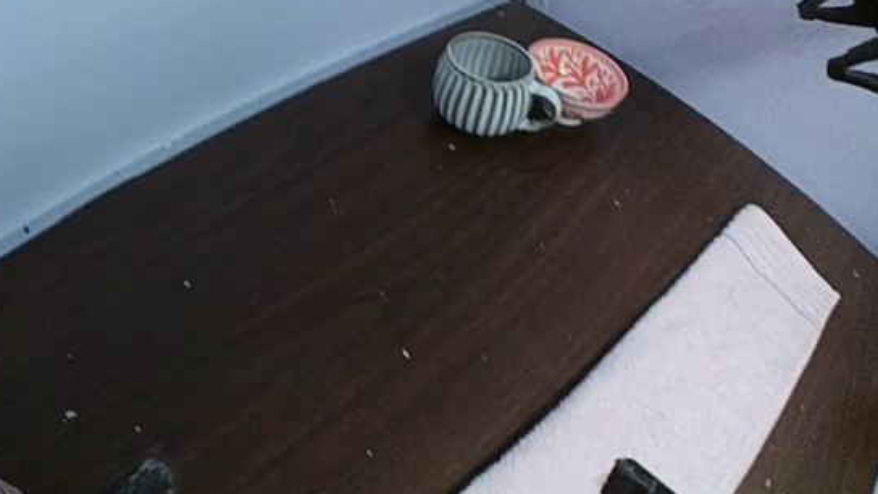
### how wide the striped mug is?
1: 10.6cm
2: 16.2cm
1

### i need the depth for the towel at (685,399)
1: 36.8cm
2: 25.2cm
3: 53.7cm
1

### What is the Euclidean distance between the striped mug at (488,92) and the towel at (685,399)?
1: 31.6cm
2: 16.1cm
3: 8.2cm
1

